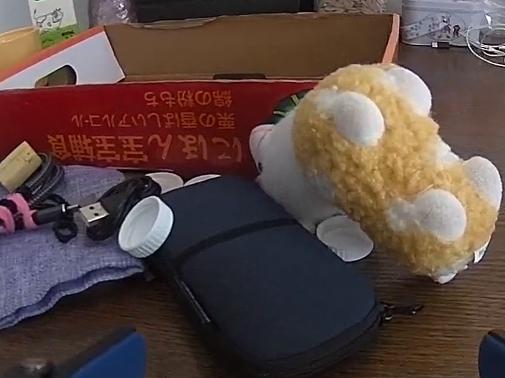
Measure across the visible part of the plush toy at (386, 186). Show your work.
Actual span ≈ 9.8 cm
Endpoints: (308, 94), (458, 271)
Apparent span = √((458 - 308)² + (271 - 94)²) = 232 px
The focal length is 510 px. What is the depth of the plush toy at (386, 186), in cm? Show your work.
Depth = focal length · actual span / apparent span = 510 · 9.8 / 232 = 21.5 cm
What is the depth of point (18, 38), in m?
0.52
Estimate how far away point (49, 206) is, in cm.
27.2
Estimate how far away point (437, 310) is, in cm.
22.5
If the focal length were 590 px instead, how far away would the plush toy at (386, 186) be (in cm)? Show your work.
Depth = focal length · actual span / apparent span = 590 · 9.8 / 232 = 24.9 cm
